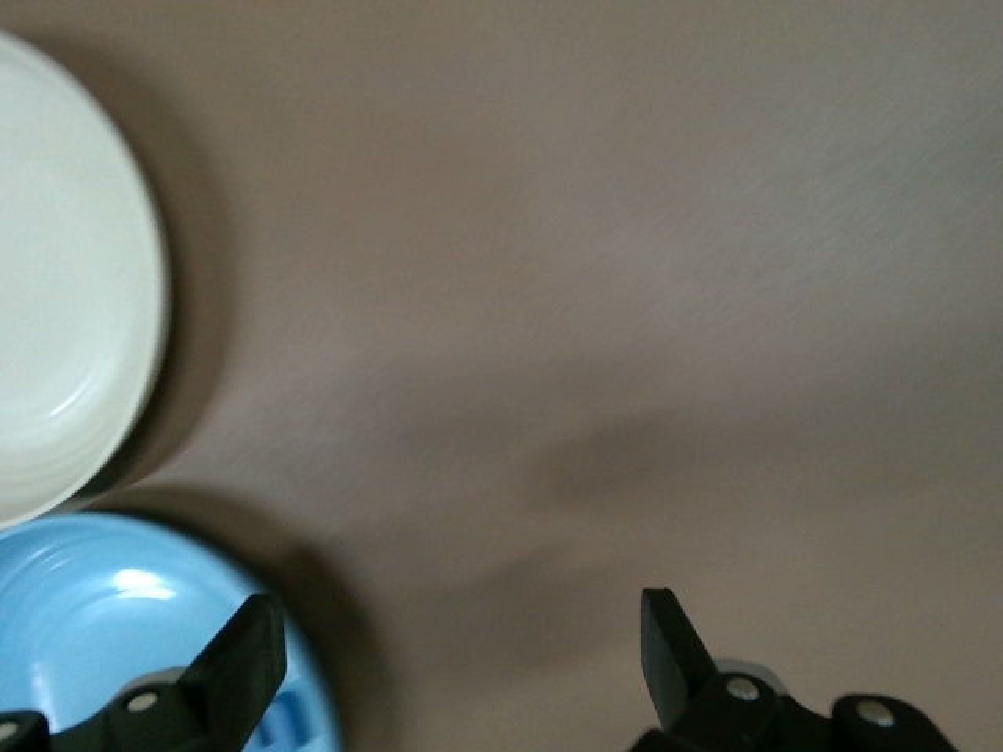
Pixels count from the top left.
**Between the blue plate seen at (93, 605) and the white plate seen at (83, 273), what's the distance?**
14.1cm

